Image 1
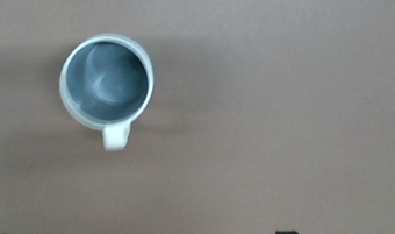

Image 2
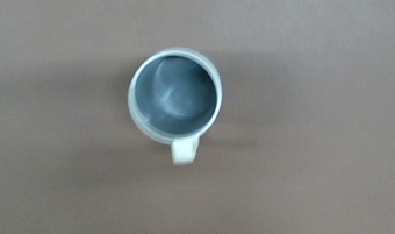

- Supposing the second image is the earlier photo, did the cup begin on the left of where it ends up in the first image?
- No
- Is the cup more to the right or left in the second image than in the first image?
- Right
